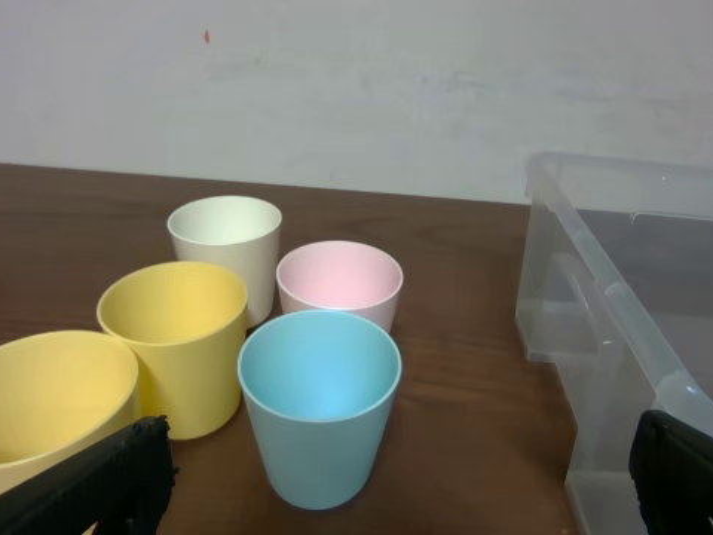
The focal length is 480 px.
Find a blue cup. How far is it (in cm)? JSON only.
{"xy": [321, 361], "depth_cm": 27.8}
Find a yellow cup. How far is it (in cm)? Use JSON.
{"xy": [173, 305], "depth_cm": 31.2}
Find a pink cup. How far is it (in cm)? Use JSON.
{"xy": [337, 275], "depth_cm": 36.8}
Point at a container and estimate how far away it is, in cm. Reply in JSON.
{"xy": [691, 309], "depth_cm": 41.8}
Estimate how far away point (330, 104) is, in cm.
54.9
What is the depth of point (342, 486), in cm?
24.5
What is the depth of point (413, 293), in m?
0.43
